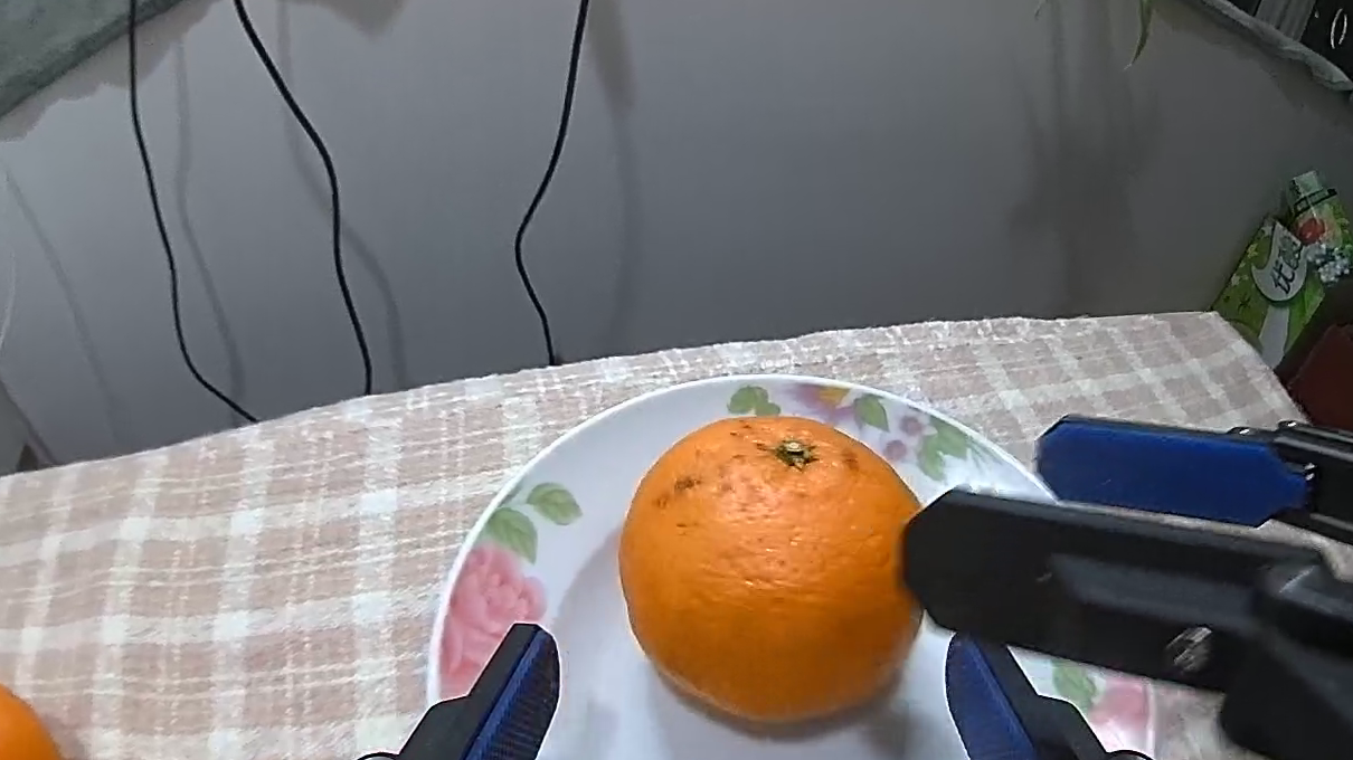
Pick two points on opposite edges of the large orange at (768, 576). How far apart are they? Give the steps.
Real span ≈ 6.8 cm
Edges: (766, 418), (771, 722)
Apparent span = √((771 − 766)² + (722 − 418)²) = 304 px
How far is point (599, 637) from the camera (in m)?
0.169
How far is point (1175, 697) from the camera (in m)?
0.189
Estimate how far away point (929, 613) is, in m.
0.088
